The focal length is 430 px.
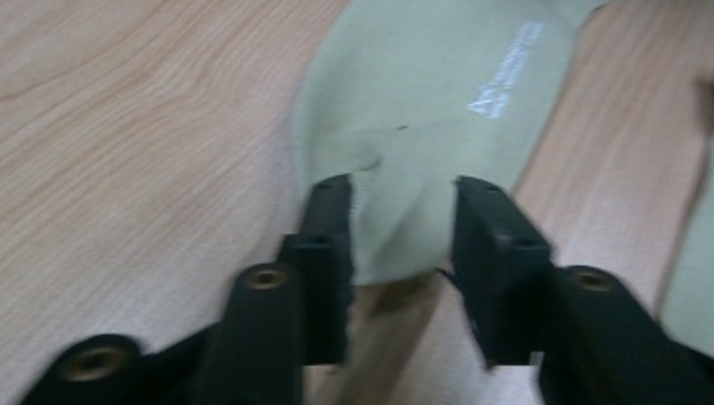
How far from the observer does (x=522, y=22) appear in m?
0.156

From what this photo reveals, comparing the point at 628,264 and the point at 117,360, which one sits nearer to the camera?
the point at 117,360

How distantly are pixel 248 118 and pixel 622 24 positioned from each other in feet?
0.484

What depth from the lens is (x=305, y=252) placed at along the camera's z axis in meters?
0.075

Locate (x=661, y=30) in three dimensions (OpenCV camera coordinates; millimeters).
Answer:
(120, -68, 164)

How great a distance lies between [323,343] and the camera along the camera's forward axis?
80mm

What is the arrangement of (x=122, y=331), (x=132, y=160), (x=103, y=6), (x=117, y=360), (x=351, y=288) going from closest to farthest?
(x=117, y=360)
(x=351, y=288)
(x=122, y=331)
(x=132, y=160)
(x=103, y=6)

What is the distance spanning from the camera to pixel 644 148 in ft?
0.459

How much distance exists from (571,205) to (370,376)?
79 millimetres

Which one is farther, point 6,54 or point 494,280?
point 6,54

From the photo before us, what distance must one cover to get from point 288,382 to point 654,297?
11.4cm

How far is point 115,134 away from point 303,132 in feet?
0.191

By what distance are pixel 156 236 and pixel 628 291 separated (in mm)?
112

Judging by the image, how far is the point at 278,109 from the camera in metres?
0.139

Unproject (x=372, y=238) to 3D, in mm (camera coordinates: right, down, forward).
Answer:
(4, 10, 119)

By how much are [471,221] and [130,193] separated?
0.097 m

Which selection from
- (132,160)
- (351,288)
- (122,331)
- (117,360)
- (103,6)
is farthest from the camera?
(103,6)

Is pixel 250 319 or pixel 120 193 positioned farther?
pixel 120 193

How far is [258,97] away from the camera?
5.55 inches

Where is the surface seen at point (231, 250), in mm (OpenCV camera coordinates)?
(-35, 13, 119)

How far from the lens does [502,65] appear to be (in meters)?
0.149

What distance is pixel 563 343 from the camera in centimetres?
6.5

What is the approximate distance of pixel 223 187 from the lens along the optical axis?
0.127 meters
